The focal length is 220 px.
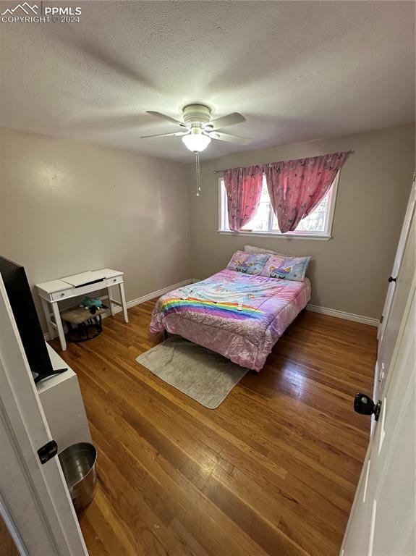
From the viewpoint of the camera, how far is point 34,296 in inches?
106

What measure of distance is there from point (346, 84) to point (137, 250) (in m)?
3.15

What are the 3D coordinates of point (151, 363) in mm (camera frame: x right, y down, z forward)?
(-598, 901, 2385)

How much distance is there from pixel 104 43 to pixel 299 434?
2718mm

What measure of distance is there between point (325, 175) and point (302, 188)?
0.31 metres

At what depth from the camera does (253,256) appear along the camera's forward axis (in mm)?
3619

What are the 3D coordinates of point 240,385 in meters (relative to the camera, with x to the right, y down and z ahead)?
(0.30, 0.99, 2.07)

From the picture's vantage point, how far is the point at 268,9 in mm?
1011

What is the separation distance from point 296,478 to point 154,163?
410cm

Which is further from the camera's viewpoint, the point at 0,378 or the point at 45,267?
the point at 45,267

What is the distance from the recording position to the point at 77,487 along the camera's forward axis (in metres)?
1.18

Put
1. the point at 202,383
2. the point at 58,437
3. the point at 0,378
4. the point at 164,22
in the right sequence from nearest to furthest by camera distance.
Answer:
the point at 0,378 < the point at 164,22 < the point at 58,437 < the point at 202,383

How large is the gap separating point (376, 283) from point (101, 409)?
11.1 ft

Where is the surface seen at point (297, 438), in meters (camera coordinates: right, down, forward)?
(0.64, 1.14, 1.60)

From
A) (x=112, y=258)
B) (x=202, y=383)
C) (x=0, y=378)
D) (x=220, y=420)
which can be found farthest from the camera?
(x=112, y=258)

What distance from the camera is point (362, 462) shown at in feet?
4.75

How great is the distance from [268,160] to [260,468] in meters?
3.57

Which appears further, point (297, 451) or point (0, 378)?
point (297, 451)

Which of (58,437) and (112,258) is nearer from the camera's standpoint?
(58,437)

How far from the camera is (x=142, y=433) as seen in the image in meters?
1.66

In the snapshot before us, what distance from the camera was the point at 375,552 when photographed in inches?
19.4

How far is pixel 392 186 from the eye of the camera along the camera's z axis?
260cm

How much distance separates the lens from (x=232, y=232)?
398 centimetres
